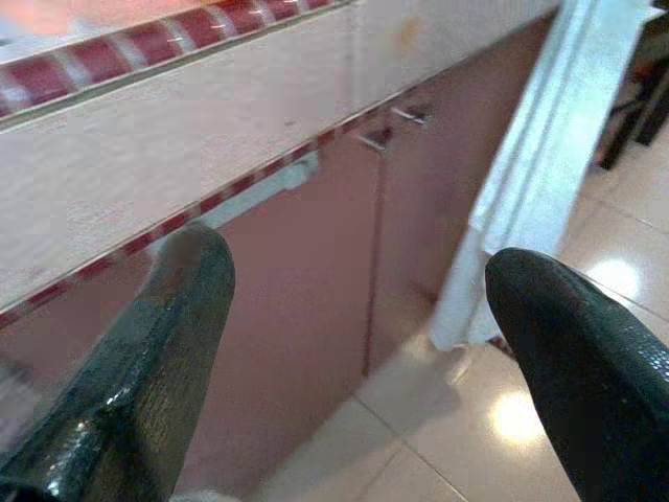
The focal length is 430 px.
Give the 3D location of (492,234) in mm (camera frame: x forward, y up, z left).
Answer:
(602, 21, -222)

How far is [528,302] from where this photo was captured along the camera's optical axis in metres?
0.09

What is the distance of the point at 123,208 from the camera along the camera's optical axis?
0.584 feet

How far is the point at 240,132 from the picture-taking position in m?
0.20

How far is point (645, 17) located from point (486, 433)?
72.7 centimetres

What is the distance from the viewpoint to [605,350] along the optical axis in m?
0.07

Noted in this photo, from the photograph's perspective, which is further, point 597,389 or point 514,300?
point 514,300

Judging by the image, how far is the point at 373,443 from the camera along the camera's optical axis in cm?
84.3

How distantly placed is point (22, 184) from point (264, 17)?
4.43 inches

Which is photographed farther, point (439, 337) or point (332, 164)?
point (439, 337)

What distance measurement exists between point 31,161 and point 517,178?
0.51 metres

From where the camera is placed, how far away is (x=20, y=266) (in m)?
0.16

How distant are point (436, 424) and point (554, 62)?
0.69m

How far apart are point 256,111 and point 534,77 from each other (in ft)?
1.21

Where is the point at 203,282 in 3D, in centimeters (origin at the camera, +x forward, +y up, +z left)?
(8.0, -0.6, 2.5)

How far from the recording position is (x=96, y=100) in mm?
143

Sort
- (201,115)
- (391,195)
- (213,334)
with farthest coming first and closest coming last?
(391,195)
(201,115)
(213,334)

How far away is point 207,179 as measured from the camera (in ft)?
0.67

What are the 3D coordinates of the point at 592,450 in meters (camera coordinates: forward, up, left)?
(0.068, -0.032, -0.041)

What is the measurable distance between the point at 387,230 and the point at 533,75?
23.6cm

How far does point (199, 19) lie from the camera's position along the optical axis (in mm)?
163

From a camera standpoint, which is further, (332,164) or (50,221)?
(332,164)

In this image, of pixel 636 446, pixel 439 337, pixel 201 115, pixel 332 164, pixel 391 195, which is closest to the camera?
pixel 636 446
